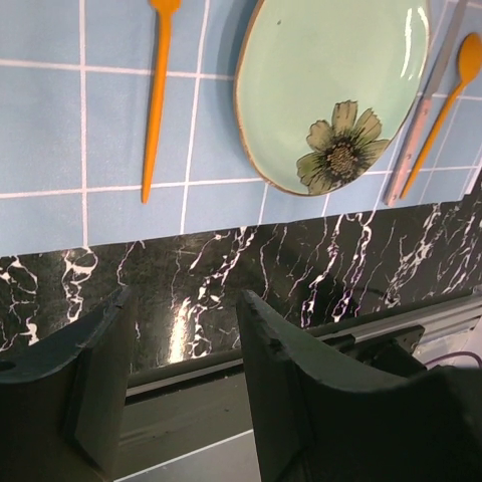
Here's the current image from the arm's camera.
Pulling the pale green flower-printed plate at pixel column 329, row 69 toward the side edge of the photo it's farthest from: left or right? left
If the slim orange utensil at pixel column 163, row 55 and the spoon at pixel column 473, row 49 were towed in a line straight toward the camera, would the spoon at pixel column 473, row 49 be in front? no
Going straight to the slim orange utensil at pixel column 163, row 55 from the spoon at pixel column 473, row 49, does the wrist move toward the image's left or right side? left
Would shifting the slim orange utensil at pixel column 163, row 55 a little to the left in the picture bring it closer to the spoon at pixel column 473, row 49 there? no
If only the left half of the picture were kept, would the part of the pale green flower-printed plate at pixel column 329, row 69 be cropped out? yes
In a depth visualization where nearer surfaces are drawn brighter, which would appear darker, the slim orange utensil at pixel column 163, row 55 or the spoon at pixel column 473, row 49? the spoon
